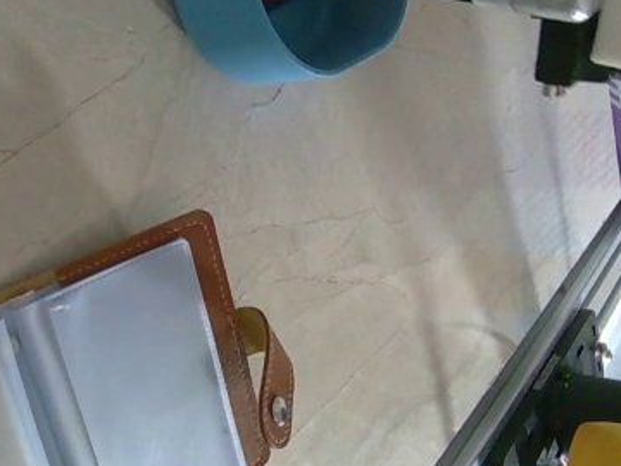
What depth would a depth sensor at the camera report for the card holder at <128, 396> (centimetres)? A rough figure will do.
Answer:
It's 22 centimeters away.
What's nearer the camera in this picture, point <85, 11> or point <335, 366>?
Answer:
Point <85, 11> is nearer.
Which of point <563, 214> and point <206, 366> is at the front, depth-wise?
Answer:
Point <206, 366> is closest.
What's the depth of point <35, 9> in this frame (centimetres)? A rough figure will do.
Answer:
Estimated at 20 centimeters.
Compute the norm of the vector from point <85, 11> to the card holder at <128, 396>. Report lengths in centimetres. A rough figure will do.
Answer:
Straight line: 13 centimeters.
